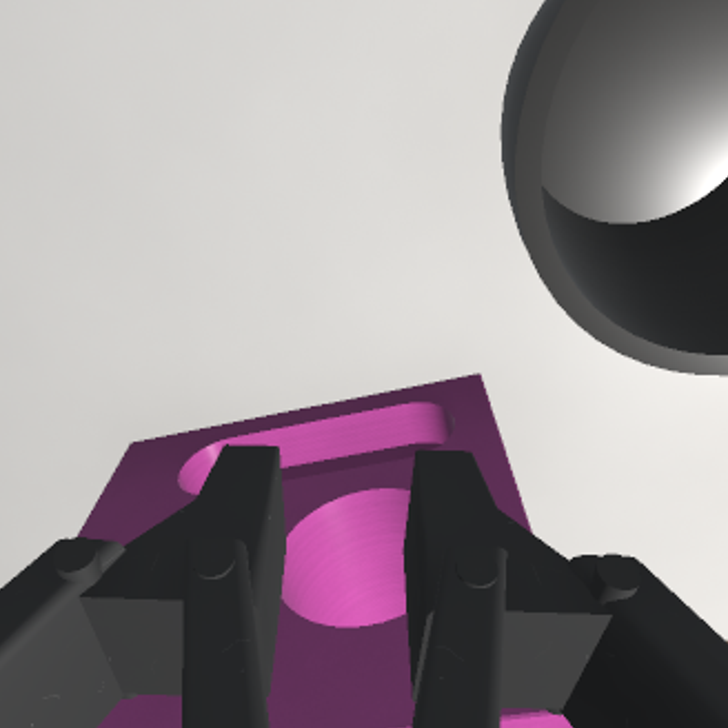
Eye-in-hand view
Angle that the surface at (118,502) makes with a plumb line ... 0°
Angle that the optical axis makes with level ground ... 63°
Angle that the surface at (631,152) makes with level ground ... 0°
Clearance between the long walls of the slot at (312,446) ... 0.031 m
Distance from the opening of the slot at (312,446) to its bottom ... 0.016 m
